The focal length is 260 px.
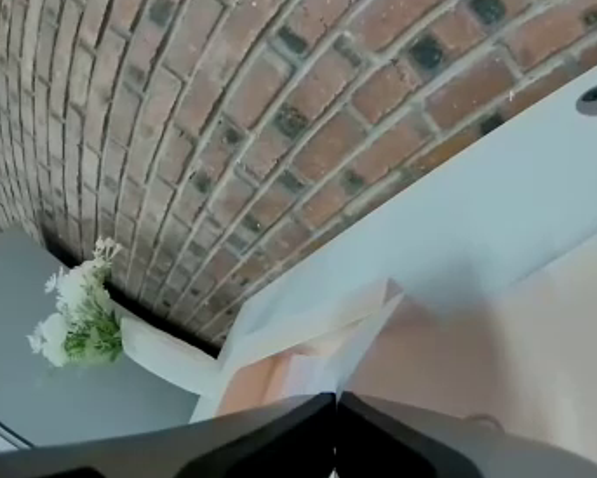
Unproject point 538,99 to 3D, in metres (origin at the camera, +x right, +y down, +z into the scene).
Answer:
(0.272, -0.175, 0.218)

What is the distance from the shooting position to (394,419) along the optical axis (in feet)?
0.227

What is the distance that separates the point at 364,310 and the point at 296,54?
0.301 metres

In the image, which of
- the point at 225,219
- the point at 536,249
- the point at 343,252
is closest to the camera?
the point at 536,249

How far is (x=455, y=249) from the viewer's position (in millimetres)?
201

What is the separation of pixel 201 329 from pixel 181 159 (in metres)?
0.675

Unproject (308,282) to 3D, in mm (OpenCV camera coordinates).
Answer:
(16, 70, 419)

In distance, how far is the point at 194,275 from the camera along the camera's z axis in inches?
26.23

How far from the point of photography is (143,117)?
15.68 inches

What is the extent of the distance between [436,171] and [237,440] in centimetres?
34.2

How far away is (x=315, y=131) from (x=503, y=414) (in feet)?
1.159

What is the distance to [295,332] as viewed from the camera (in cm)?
20.2

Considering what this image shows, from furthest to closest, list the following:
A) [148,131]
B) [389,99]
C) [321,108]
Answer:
1. [148,131]
2. [321,108]
3. [389,99]

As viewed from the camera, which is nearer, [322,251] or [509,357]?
[509,357]

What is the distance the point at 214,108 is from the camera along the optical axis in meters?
0.360

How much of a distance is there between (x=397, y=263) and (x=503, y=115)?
228 mm

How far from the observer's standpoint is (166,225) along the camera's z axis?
1.841 feet

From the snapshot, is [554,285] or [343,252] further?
[343,252]

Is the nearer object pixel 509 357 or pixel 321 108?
pixel 509 357

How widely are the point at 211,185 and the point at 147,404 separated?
686 millimetres

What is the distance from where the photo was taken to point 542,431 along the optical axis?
69 mm

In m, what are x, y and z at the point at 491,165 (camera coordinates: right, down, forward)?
(0.193, -0.080, 0.223)

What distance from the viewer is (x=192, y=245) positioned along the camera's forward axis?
58.3 cm
